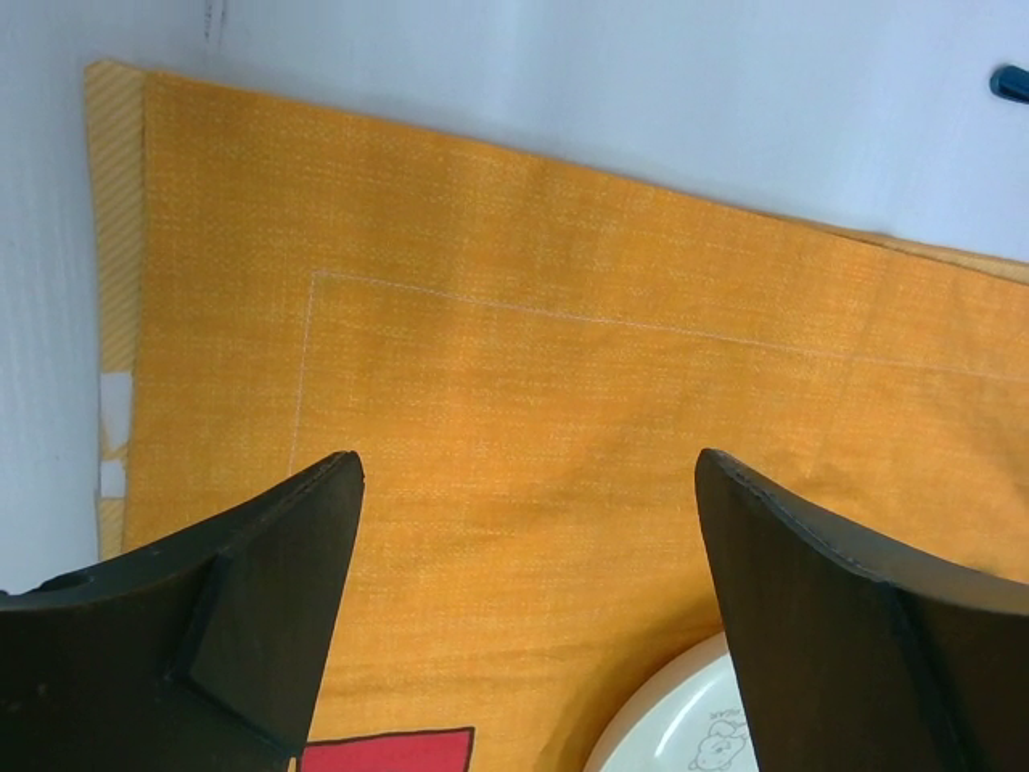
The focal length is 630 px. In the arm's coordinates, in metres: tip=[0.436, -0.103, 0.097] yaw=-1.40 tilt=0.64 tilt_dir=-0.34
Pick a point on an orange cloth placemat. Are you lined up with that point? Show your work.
Orange cloth placemat: pixel (526, 333)
Going straight down, the gripper lands at: (454, 378)
Offset right in the image ~ 0.026 m
Offset up in the image ~ 0.013 m
Image right, in the arm's axes = (cos(yaw), sin(yaw)) = (cos(-1.40), sin(-1.40)) = (0.170, -0.985)
Image up, in the arm's axes = (-sin(yaw), cos(yaw)) = (0.985, 0.170)
Move = offset right * image right + offset up * image up = 0.026 * (0.170, -0.985) + 0.013 * (0.985, 0.170) = (0.017, -0.023) m
Target = tip + move = (0.436, -0.103) + (0.017, -0.023) = (0.453, -0.126) m
Length of the move = sqrt(0.017**2 + (-0.023)**2) = 0.029 m
Lined up (within 0.02 m)? 0.029 >= 0.02, so no
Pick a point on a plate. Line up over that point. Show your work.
Plate: pixel (684, 722)
Going straight down, the gripper lands at: (454, 378)
Offset right in the image ~ 0.113 m
Offset up in the image ~ -0.200 m
Image right, in the arm's axes = (cos(yaw), sin(yaw)) = (cos(-1.40), sin(-1.40)) = (0.170, -0.985)
Image up, in the arm's axes = (-sin(yaw), cos(yaw)) = (0.985, 0.170)
Move = offset right * image right + offset up * image up = 0.113 * (0.170, -0.985) + (-0.200) * (0.985, 0.170) = (-0.178, -0.145) m
Target = tip + move = (0.436, -0.103) + (-0.178, -0.145) = (0.258, -0.248) m
Length of the move = sqrt((-0.178)**2 + (-0.145)**2) = 0.230 m
Lined up to begin with (within 0.02 m)? 0.230 >= 0.02, so no
